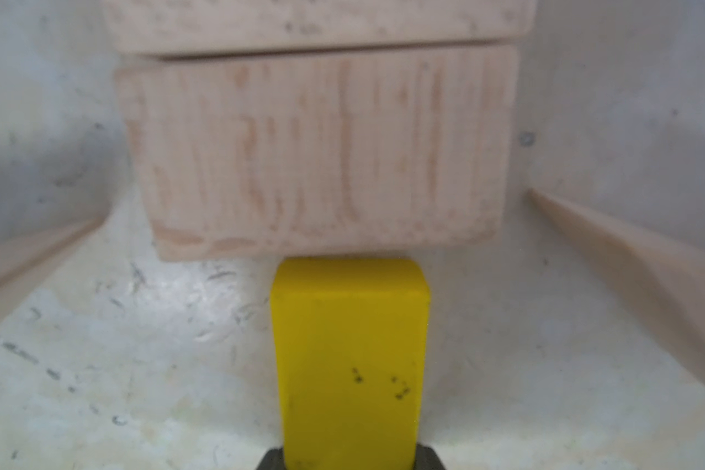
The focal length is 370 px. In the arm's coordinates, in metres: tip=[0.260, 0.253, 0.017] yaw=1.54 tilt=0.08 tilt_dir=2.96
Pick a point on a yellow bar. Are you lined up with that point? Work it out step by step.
Yellow bar: pixel (350, 307)
Going straight down, the gripper lands at: (356, 444)
Error right in the image ~ 0.000 m
Error up in the image ~ 0.046 m
Image right, in the arm's axes = (cos(yaw), sin(yaw)) = (cos(1.54), sin(1.54)) = (0.031, 1.000)
Image up, in the arm's axes = (-sin(yaw), cos(yaw)) = (-1.000, 0.031)
Move = error right * image right + error up * image up = 0.000 * (0.031, 1.000) + 0.046 * (-1.000, 0.031) = (-0.046, 0.001) m
Target = tip + move = (0.260, 0.253) + (-0.046, 0.001) = (0.214, 0.254) m
Distance to move = sqrt((-0.046)**2 + 0.001**2) = 0.046 m
Lined up (within 0.02 m)? 0.046 >= 0.02, so no
